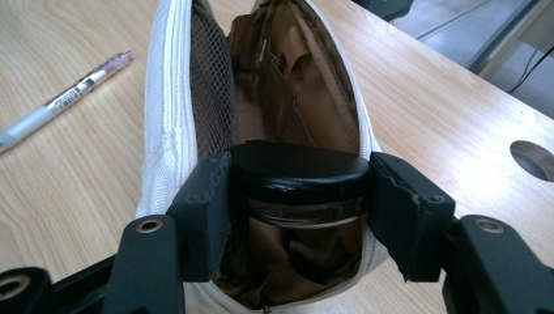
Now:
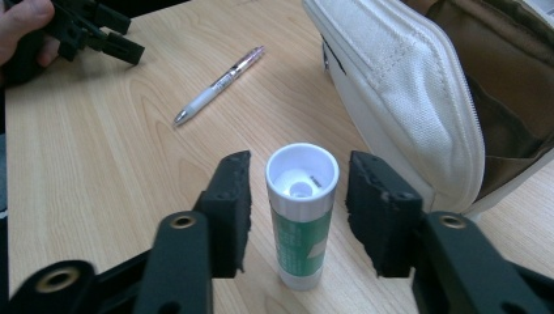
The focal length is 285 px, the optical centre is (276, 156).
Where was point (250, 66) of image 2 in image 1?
[110, 76]
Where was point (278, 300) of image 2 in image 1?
out of view
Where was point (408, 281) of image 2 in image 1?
out of view
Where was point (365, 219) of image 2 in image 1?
on the gripper
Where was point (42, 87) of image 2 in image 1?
out of view
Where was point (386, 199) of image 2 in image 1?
on the gripper
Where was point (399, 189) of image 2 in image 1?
on the gripper
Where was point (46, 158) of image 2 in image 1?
out of view
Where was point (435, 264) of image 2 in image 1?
on the gripper
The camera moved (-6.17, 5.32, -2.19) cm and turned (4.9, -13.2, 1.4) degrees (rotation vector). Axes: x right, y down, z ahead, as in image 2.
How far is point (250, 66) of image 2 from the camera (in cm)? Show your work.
In image 1: (110, 76)
Lens distortion: small
Corrected for the turn = (110, 76) rotated by (-4.9, 13.2, -1.4) degrees = (190, 111)
Parallax in x = 190 - 250 = -60 px
Pixels from centre = 190 - 276 = -86 px
Depth = (focal length · move right - pixels from centre · move ahead) / parallax = (285 · (-6.17) - (-86) · (-2.19)) / (-60) = (-1758.45 - 188.34) / (-60) = -1946.79 / (-60) = 32.4 cm
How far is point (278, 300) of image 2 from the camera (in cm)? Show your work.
In image 1: out of view, so can't triangulate
Depth ≈ 15.9 cm
